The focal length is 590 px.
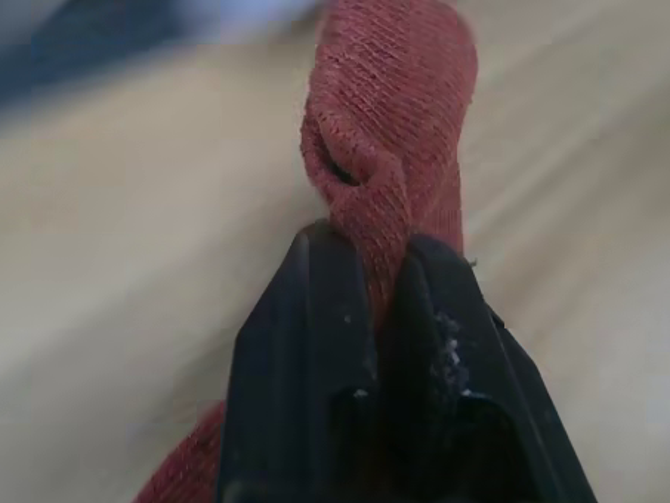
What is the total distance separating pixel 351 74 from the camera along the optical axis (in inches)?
3.60

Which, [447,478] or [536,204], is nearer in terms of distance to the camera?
[447,478]

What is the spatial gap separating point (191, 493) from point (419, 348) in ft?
0.114

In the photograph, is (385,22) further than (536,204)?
No

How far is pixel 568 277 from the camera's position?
0.225m

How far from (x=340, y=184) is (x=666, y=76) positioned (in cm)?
27.0

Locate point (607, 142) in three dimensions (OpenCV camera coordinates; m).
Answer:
(0.120, -0.048, 0.261)

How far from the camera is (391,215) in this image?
78 millimetres

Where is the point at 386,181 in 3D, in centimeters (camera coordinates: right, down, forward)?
(0.7, -1.0, 8.0)

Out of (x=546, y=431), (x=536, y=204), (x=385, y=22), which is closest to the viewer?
(x=546, y=431)

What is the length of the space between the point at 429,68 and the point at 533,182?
6.36 inches

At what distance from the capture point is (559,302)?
21.9 centimetres

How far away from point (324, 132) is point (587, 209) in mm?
186

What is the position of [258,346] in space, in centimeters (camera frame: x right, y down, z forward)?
(-0.9, 1.1, 6.7)

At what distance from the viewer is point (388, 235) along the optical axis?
0.254ft

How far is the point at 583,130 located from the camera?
26.2 centimetres

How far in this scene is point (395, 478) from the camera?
6.8 centimetres

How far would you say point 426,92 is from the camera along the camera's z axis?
0.094 meters

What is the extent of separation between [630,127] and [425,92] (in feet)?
0.703

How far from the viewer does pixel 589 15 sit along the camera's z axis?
296 mm

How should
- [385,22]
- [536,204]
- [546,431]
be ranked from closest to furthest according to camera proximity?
[546,431] → [385,22] → [536,204]

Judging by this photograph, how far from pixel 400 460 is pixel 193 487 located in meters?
0.027
